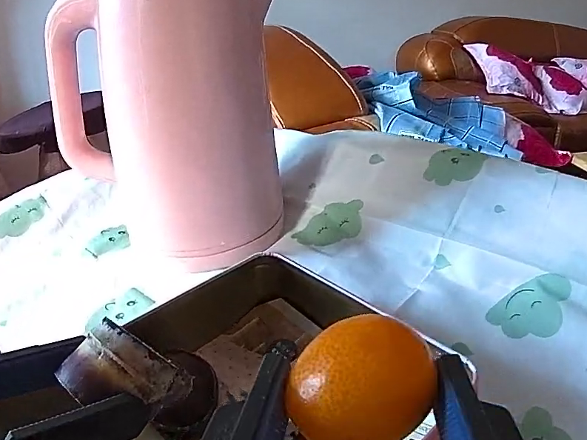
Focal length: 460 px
Q: 6 centimeters wide hole, the orange at pixel (363,382) pass or not
Write 1 for yes and 0 for no.
A: 1
Q: When you look at this photo, can you tell me which of the two, the orange at pixel (363,382) or the pink kettle, is positioned farther away from the camera that took it? Reply in plain English.
A: From the camera's viewpoint, the farther of the orange at pixel (363,382) and the pink kettle is the pink kettle.
